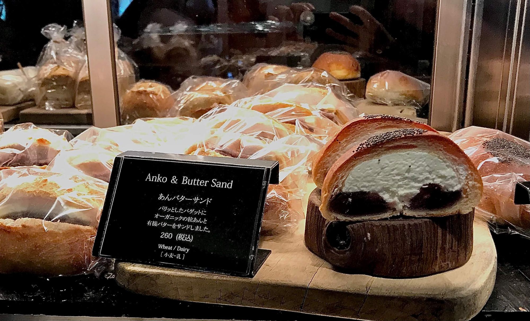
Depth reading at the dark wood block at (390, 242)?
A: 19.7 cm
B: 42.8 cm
B
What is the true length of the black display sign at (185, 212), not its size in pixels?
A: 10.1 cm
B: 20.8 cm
A
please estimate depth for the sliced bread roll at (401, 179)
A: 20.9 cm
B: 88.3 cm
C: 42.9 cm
C
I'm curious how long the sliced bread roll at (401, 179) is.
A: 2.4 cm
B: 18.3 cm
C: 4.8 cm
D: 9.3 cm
D
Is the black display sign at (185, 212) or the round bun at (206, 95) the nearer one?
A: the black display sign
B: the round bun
A
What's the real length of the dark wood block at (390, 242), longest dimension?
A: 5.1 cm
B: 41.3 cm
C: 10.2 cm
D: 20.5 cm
C
